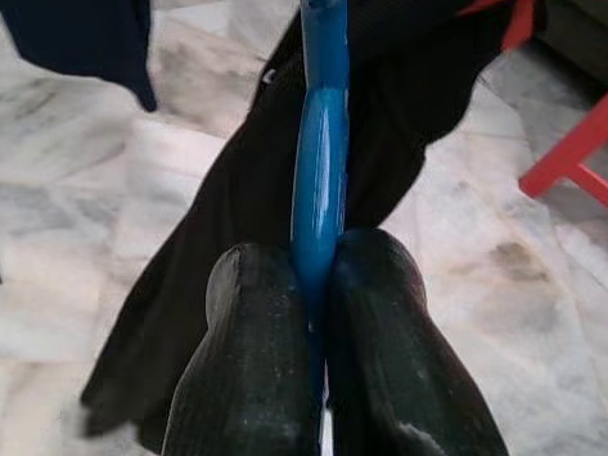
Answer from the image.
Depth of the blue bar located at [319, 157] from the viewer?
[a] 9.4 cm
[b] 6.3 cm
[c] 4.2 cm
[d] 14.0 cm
[a]
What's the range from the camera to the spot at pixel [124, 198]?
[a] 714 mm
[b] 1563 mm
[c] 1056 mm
[c]
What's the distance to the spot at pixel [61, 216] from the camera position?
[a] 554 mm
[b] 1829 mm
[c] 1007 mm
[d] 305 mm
[c]
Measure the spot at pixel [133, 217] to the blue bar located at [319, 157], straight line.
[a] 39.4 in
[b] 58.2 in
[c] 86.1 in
[a]
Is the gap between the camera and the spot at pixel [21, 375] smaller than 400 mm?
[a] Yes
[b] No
[b]
